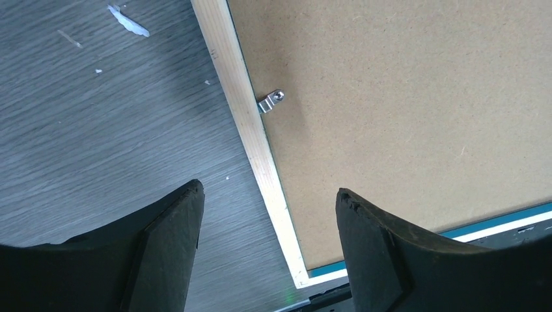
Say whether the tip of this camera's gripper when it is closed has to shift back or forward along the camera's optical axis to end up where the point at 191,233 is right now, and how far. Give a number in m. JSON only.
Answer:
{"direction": "back", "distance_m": 0.022}

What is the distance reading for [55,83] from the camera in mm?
146

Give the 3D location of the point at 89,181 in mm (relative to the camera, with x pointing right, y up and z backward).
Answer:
(-125, -16, -186)

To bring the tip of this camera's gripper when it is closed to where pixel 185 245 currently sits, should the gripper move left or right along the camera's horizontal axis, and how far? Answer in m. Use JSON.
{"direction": "left", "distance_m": 0.036}

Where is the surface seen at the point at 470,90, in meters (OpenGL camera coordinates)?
(0.132, 0.045, -0.189)

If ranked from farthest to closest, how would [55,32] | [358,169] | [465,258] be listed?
[358,169], [55,32], [465,258]

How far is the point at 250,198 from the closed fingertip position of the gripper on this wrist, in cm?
7.6

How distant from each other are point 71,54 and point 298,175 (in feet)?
0.513

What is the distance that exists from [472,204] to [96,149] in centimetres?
32.5

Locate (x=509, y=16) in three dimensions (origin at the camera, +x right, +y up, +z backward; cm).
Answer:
(13.5, 8.1, -16.1)

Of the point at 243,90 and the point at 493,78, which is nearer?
the point at 243,90

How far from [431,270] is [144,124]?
16.3cm

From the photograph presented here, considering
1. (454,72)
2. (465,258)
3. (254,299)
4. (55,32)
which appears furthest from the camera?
(254,299)

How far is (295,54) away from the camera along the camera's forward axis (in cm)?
15.9

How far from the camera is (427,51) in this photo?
0.168 m

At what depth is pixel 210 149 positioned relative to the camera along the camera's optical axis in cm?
18.8

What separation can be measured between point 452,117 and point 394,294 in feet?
0.552

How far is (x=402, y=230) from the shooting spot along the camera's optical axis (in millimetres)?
87

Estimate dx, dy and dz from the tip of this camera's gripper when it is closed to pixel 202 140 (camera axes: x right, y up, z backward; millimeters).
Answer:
(-44, 29, -34)

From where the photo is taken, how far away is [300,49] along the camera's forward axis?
0.158 metres

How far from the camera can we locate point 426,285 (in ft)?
0.206

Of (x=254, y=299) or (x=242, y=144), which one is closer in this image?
(x=242, y=144)

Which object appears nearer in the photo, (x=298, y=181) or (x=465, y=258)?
(x=465, y=258)

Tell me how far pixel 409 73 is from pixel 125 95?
0.171 metres

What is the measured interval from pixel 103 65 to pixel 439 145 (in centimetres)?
23.3

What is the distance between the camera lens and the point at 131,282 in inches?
2.93

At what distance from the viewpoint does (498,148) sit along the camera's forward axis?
227 millimetres
